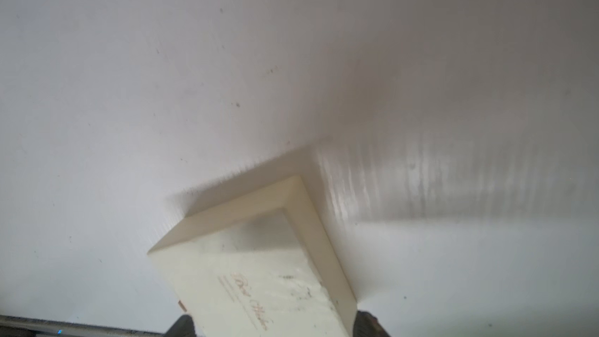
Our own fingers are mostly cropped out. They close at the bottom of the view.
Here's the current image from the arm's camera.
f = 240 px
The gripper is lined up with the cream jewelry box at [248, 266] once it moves 0.010 m left and 0.006 m up.
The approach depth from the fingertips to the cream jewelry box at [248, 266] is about 0.029 m.
